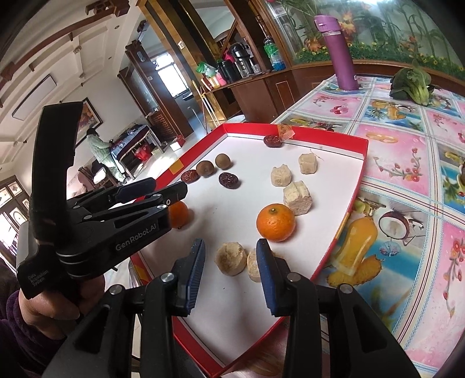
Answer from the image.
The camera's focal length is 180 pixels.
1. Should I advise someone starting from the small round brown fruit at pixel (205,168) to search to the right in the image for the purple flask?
Yes
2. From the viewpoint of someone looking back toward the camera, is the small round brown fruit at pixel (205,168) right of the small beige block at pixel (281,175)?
Yes
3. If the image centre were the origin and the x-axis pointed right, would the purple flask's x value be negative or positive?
Positive
